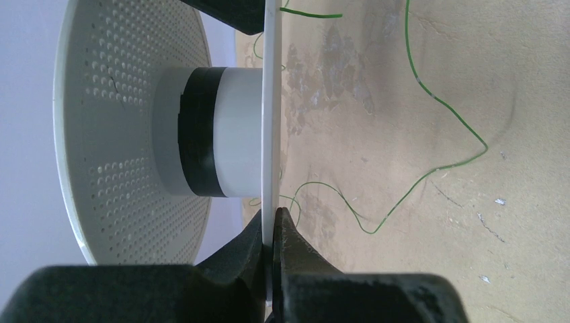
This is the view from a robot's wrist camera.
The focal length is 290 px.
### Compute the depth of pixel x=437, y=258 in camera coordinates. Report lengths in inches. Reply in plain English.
From the lens, pixel x=437, y=258 is about 10.8 inches away.

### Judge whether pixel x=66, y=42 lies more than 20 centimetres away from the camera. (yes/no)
no

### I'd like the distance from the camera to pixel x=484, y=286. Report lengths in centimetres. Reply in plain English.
The camera sees pixel x=484, y=286 at a depth of 24.4 centimetres.

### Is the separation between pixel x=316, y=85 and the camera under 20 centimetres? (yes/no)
no

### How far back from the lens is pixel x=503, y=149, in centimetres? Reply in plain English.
From the lens, pixel x=503, y=149 is about 21.4 centimetres away.

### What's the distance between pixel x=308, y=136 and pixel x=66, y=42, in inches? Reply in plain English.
Taking depth into account, pixel x=308, y=136 and pixel x=66, y=42 are 13.2 inches apart.

